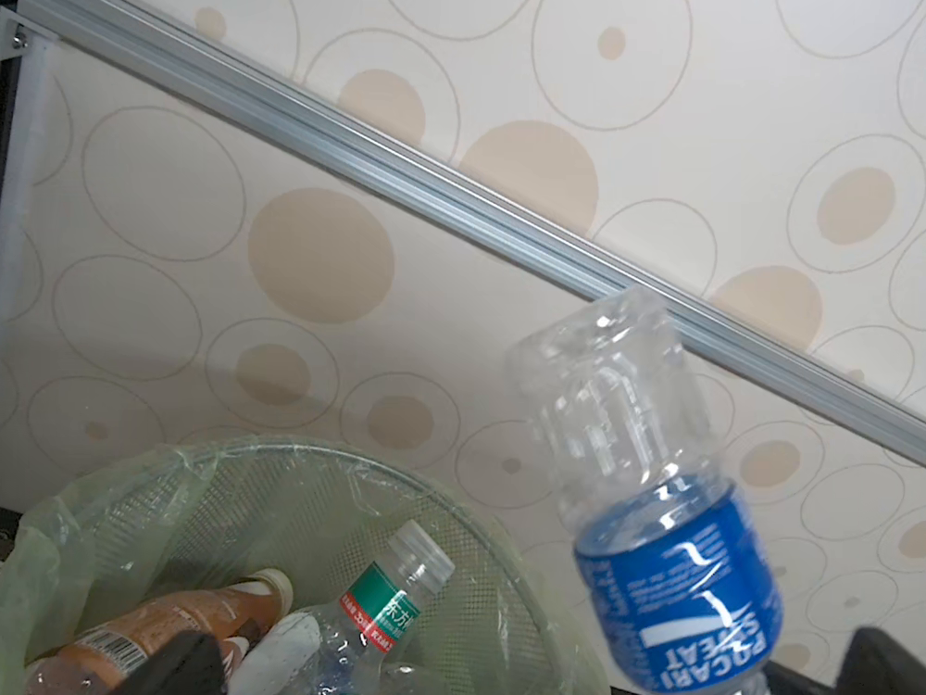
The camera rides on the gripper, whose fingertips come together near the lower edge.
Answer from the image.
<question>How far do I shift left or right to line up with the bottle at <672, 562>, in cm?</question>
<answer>right by 5 centimetres</answer>
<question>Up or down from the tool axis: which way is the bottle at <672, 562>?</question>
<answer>down</answer>
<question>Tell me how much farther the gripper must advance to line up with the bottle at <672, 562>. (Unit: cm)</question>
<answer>8 centimetres</answer>
